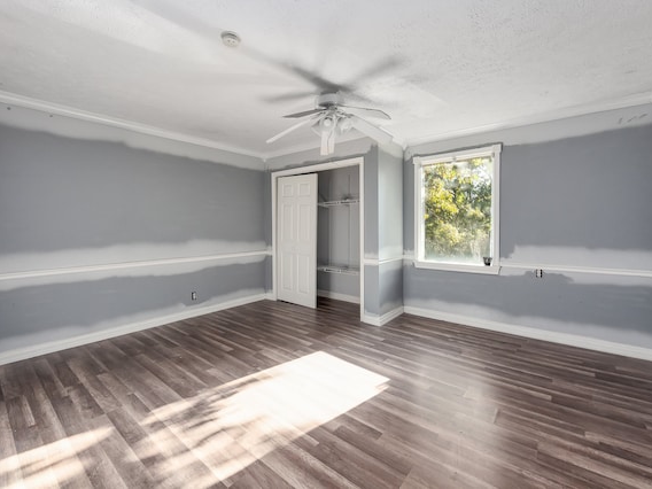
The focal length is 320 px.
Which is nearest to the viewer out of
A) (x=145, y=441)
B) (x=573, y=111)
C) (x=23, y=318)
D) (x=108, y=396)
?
(x=145, y=441)

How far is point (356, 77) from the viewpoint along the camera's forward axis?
2.74 metres

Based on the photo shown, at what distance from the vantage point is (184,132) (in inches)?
169

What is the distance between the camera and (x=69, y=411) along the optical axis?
2.29m

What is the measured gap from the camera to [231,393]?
2641mm

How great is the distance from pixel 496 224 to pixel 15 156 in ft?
17.9

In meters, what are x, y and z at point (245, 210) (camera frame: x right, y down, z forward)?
(-1.40, -0.58, 5.39)

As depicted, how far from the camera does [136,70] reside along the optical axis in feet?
8.43

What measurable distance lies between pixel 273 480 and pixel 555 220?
395cm

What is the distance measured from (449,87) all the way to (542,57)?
2.34 ft

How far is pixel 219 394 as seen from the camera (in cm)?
262

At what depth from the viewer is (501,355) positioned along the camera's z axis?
348 cm

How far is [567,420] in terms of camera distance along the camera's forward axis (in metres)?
2.37

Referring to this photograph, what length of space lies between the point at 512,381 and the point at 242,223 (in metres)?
4.24

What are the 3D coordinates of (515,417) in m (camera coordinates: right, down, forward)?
(1.38, 1.26, 2.40)

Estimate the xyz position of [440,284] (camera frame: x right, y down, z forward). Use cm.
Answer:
(162, 57, 465)

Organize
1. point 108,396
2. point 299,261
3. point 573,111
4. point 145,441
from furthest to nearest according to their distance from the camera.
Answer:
point 299,261 → point 573,111 → point 108,396 → point 145,441

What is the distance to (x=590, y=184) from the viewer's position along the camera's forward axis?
3.66 metres

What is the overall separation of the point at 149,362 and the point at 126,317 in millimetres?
1069

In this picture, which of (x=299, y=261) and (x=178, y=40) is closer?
(x=178, y=40)

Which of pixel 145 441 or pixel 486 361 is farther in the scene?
pixel 486 361

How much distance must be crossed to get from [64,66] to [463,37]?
10.1ft

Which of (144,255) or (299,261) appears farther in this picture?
(299,261)
